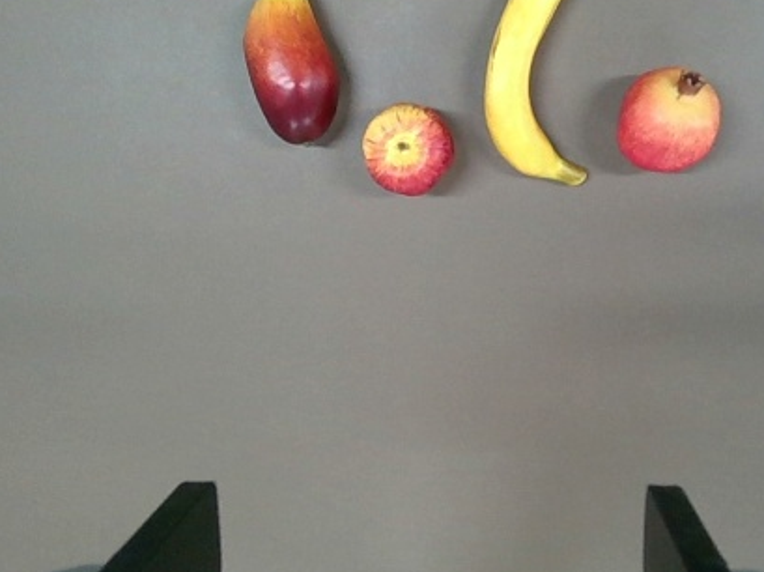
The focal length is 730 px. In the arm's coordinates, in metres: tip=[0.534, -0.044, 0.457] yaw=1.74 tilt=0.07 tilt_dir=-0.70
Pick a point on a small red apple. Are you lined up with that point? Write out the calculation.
Small red apple: at (408, 148)
Going straight down, the gripper lands at: (496, 247)
Offset right in the picture: about -0.062 m
Offset up in the picture: about 0.086 m
Picture right, in the arm's axes = (cos(yaw), sin(yaw)) = (cos(1.74), sin(1.74)) = (-0.168, 0.986)
Picture up, in the arm's axes = (-sin(yaw), cos(yaw)) = (-0.986, -0.168)
Move = offset right * picture right + offset up * picture up = -0.062 * (-0.168, 0.986) + 0.086 * (-0.986, -0.168) = (-0.074, -0.076) m
Goal = tip + move = (0.534, -0.044) + (-0.074, -0.076) = (0.460, -0.120) m
Distance to move = sqrt((-0.074)^2 + (-0.076)^2) = 0.106 m
Lined up (within 0.02 m)? 0.106 >= 0.02, so no
